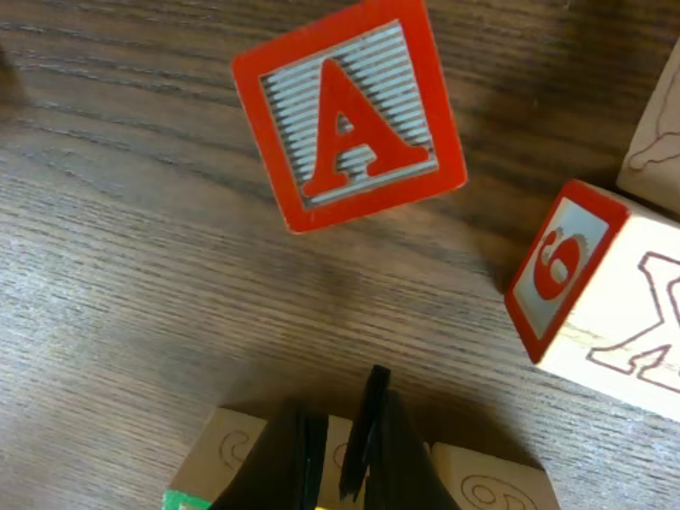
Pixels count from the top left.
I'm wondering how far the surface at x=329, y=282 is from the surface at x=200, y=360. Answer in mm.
It comes to 45 millimetres.
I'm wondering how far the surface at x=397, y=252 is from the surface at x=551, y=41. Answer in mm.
It comes to 53 millimetres.
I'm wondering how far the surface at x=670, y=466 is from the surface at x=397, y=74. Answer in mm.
It comes to 118 millimetres.
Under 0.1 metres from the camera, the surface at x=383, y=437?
Yes.
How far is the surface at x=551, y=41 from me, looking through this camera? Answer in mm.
Estimated at 92 millimetres.
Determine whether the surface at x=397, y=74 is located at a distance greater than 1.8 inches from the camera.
Yes.
